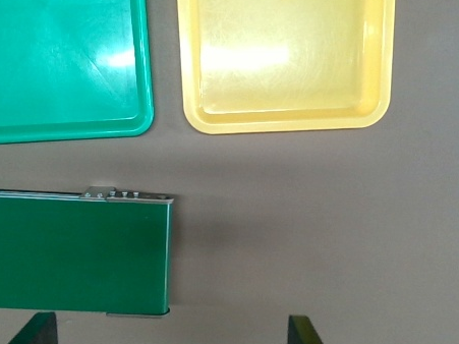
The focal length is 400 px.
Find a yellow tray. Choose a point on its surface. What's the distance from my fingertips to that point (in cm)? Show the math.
Where the fingertips would meet: pixel (176, 325), depth ≈ 16.4 cm
Yellow tray: pixel (286, 16), depth ≈ 50.3 cm
Forward = object depth − fingertip depth = 50.3 − 16.4 = 33.9 cm
Right of the fingertips ≈ 11.9 cm
Down from the fingertips ≈ -27.1 cm
Distance = √(forward² + right² + down²) = √(33.9² + 11.9² + (-27.1)²) = 45.0 cm
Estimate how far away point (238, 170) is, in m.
0.54
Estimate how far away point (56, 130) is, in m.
0.52
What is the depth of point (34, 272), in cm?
49.7
